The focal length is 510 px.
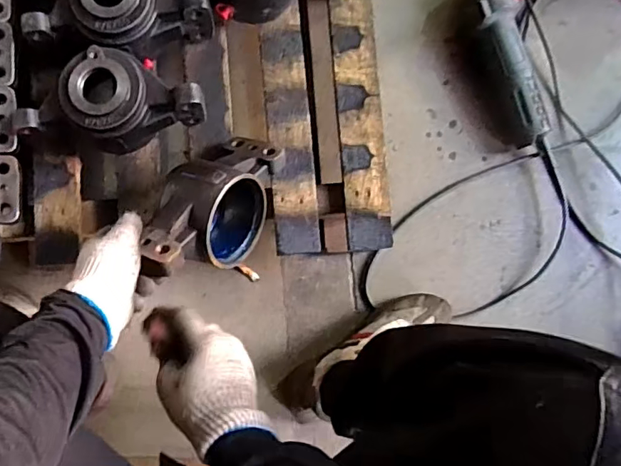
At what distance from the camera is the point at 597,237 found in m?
0.80

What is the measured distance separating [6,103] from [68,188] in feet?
0.41

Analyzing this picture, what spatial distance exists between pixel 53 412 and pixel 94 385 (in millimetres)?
42

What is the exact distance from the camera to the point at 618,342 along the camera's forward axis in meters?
0.78

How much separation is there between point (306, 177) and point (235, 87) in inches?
8.63

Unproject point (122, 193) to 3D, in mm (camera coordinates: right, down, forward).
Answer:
(-253, -52, 644)

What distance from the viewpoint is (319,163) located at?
75.3 centimetres

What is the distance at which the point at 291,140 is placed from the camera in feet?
2.21

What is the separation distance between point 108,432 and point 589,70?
87.5 centimetres

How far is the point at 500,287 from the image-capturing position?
77.7 centimetres

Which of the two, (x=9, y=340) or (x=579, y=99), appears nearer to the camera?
(x=9, y=340)

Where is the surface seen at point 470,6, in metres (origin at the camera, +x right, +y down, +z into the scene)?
(0.217, -0.317, 0.758)

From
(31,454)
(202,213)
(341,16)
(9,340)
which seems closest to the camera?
(31,454)

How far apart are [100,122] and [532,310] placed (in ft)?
2.12

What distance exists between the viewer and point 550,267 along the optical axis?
2.549ft

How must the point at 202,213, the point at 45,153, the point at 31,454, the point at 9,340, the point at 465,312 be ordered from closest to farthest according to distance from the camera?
the point at 31,454
the point at 9,340
the point at 202,213
the point at 45,153
the point at 465,312

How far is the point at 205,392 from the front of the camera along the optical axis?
0.41 meters

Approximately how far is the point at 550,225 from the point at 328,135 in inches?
13.54

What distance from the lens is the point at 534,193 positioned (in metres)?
0.79

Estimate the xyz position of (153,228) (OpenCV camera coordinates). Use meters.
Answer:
(-0.173, -0.005, 0.531)

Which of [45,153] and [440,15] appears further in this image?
[440,15]

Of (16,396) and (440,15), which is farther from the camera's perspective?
(440,15)

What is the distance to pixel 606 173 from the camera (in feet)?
2.57
